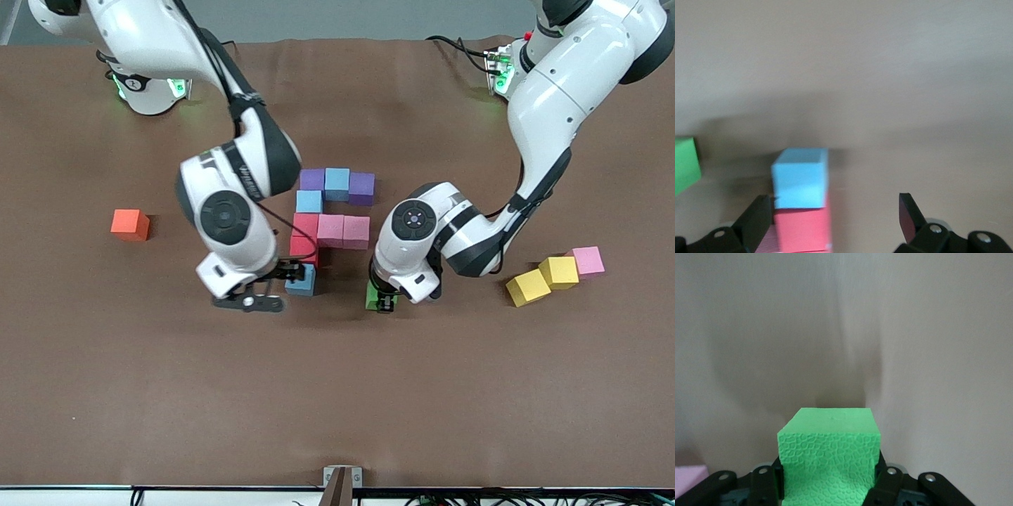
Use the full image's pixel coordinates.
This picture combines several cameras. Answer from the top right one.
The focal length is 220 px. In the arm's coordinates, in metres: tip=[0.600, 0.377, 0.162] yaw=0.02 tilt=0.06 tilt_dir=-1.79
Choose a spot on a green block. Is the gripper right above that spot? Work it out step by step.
Green block: pixel (681, 166)
Spot straight below the gripper: (842, 139)
Gap right in the image ≈ -0.216 m
Gap up in the image ≈ -0.024 m
Image right, in the arm's axes = (cos(yaw), sin(yaw)) = (cos(0.02), sin(0.02)) = (1.000, 0.020)
Image up, in the arm's axes = (-sin(yaw), cos(yaw)) = (-0.020, 1.000)
Move = gap right × image right + gap up × image up = -0.216 × (1.000, 0.020) + (-0.024) × (-0.020, 1.000) = (-0.216, -0.028) m
New position = tip + move = (0.600, 0.377) + (-0.216, -0.028) = (0.384, 0.349) m
Length of the move = √((-0.216)² + (-0.028)²) = 0.218 m
Lined up (within 0.02 m)? 0.218 ≥ 0.02, so no
